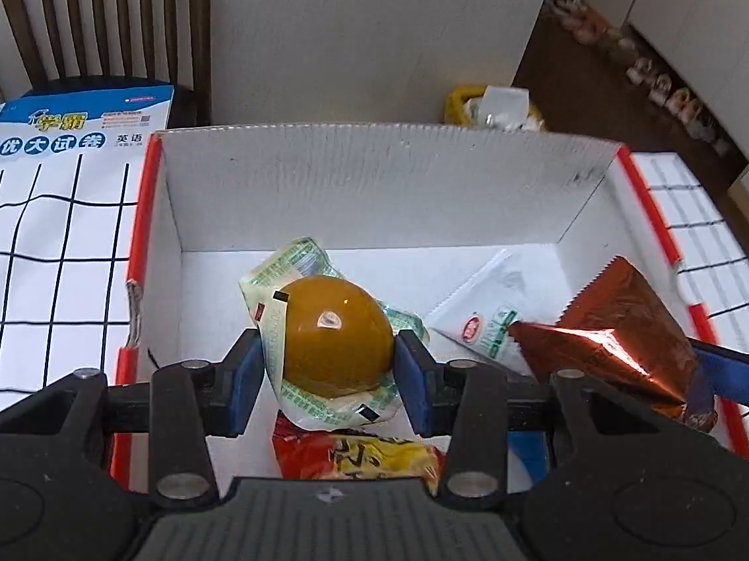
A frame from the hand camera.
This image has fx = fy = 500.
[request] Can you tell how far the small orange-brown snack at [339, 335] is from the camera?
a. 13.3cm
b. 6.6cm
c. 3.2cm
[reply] a
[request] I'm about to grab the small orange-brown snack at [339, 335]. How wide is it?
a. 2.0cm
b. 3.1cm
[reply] b
